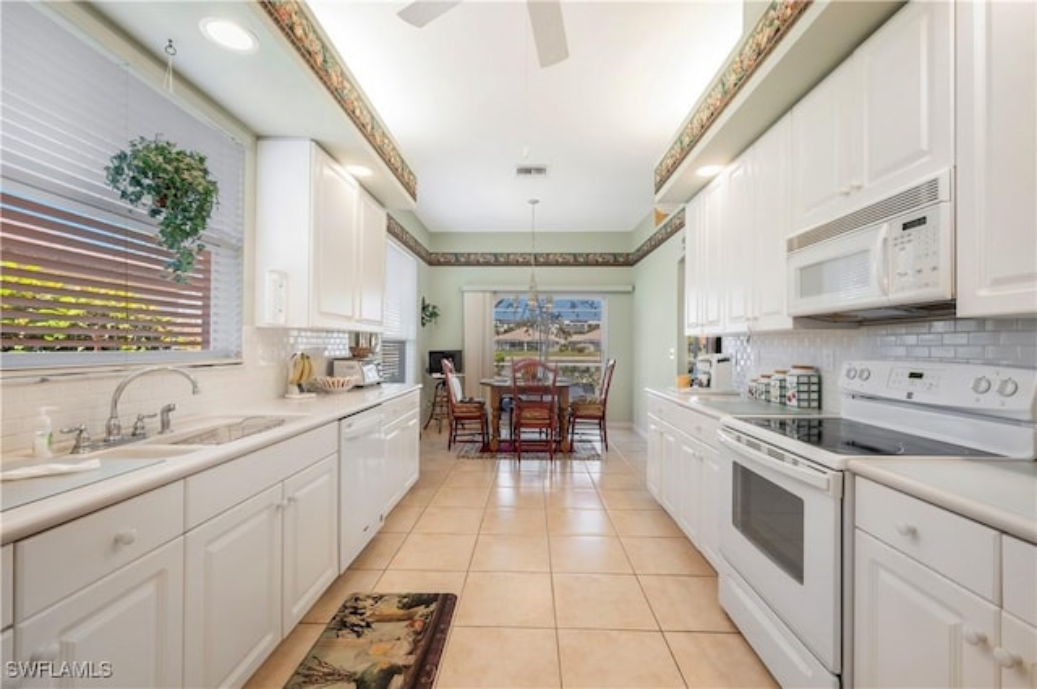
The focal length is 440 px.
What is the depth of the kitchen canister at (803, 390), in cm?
231.6
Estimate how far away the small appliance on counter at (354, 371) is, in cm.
317.8
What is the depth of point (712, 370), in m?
3.281
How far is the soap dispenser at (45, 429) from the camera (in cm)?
131.1
